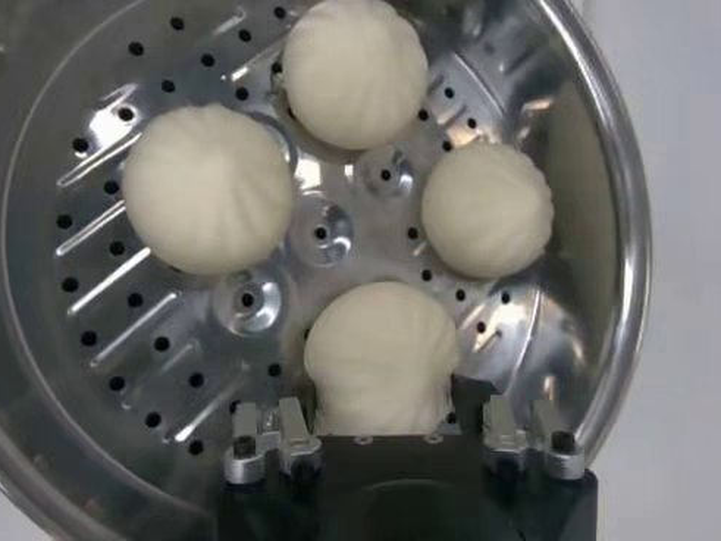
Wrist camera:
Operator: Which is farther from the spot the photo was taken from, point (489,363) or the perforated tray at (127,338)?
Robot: point (489,363)
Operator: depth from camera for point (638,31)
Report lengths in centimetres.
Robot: about 48.8 cm
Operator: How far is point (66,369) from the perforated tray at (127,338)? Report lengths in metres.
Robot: about 0.026 m
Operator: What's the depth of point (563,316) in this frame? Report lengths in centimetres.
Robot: about 26.4 cm
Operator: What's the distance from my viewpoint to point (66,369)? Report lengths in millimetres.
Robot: about 203 mm
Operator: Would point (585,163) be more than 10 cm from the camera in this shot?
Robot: yep
